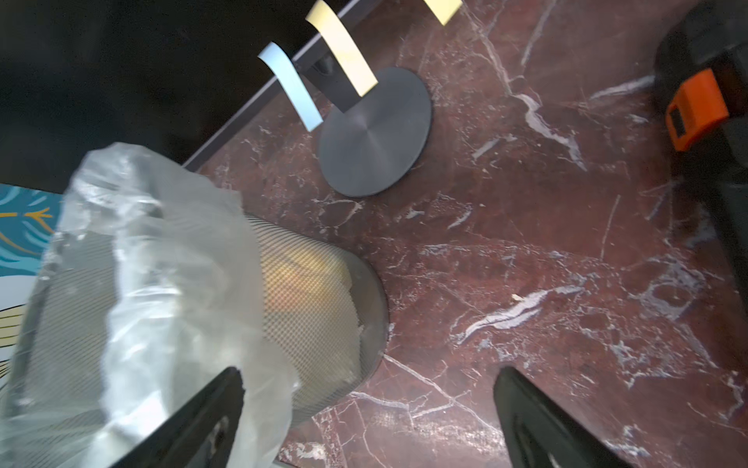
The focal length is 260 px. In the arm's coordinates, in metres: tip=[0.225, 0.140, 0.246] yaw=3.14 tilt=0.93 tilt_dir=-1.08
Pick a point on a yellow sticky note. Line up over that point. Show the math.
Yellow sticky note: pixel (323, 18)
Where the gripper would land: (484, 343)
Gap right in the picture: about -0.061 m
Gap up in the picture: about 0.245 m
Picture right, in the arm's axes = (cos(yaw), sin(yaw)) = (cos(3.14), sin(3.14)) = (-1.000, 0.002)
Picture up, in the arm's axes = (-sin(yaw), cos(yaw)) = (-0.002, -1.000)
Move = gap right * picture right + gap up * picture up = -0.061 * (-1.000, 0.002) + 0.245 * (-0.002, -1.000) = (0.061, -0.245) m
Target = tip + move = (0.225, 0.140) + (0.061, -0.245) = (0.286, -0.105) m
Distance to move = sqrt(0.061^2 + (-0.245)^2) = 0.252 m
Lined up before moving (within 0.02 m)? 0.252 >= 0.02, so no
